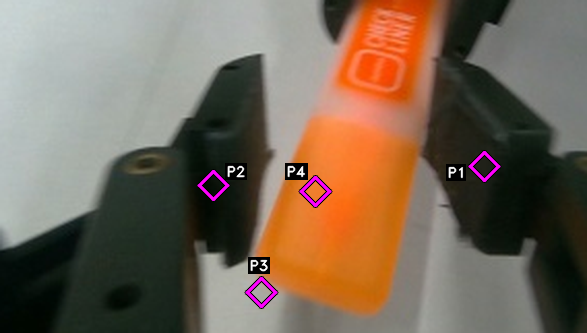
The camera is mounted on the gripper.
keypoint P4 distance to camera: 9.6 cm
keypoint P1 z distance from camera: 8.0 cm
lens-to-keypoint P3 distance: 14.2 cm
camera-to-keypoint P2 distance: 8.3 cm
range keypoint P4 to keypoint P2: 2.3 cm
